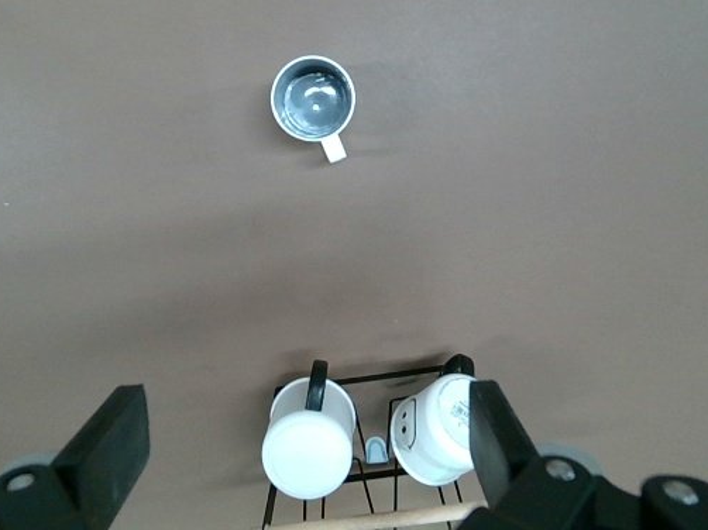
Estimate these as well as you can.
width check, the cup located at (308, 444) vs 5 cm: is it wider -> yes
